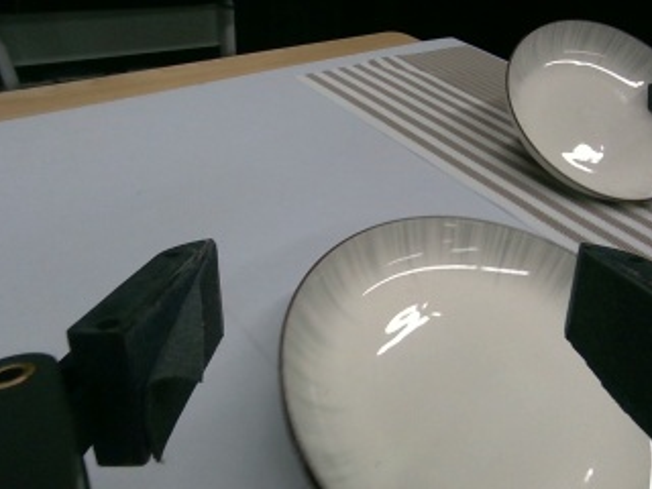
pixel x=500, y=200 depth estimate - 33.0 centimeters
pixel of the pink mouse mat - not in the image
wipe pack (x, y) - wipe pack not visible
